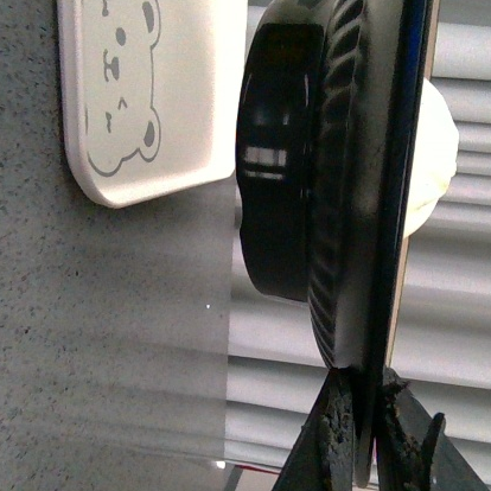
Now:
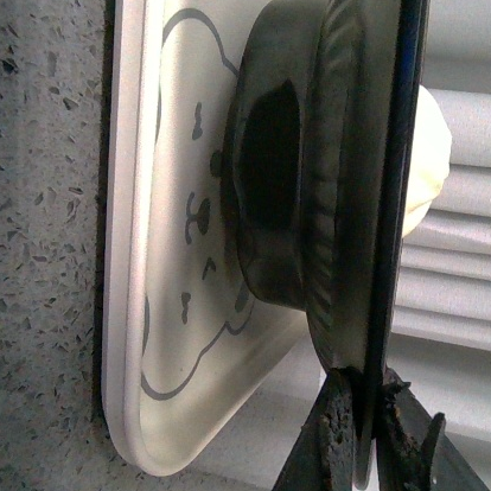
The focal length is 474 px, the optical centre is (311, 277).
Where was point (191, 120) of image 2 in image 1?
[101, 5]
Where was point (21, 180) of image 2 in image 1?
[18, 19]
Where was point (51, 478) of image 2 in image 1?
[42, 186]
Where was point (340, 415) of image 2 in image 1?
on the gripper
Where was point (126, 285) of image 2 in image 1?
[73, 81]
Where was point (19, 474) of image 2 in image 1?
[28, 172]
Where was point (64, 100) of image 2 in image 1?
out of view
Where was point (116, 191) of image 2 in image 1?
[64, 32]
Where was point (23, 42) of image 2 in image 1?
out of view
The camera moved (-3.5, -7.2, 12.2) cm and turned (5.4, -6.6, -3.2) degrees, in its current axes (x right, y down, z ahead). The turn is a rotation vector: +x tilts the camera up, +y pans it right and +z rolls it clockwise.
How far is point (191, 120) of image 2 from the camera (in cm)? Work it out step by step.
Same point in image 1: (101, 5)
Lens distortion: small
Without the rotation = (101, 5) rotated by (-5.4, 6.6, 3.2) degrees = (184, 62)
Disparity in y = 62 - 120 = -58 px
Pixels from centre = 62 - 277 = -215 px
Depth = (focal length * move down - pixels from centre * move ahead) / disparity = (474 * (-7.2) - (-215) * 12.2) / (-58) = (-3412.8 - (-2623)) / (-58) = -789.8 / (-58) = 13.6 cm
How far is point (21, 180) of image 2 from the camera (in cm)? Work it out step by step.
Same point in image 1: (18, 19)
Lens distortion: small
Without the rotation = (18, 19) rotated by (-5.4, 6.6, 3.2) degrees = (111, 74)
Disparity in y = 74 - 180 = -106 px
Pixels from centre = 74 - 277 = -203 px
Depth = (focal length * move down - pixels from centre * move ahead) / disparity = (474 * (-7.2) - (-203) * 12.2) / (-106) = (-3412.8 - (-2476.6)) / (-106) = -936.2 / (-106) = 8.8 cm
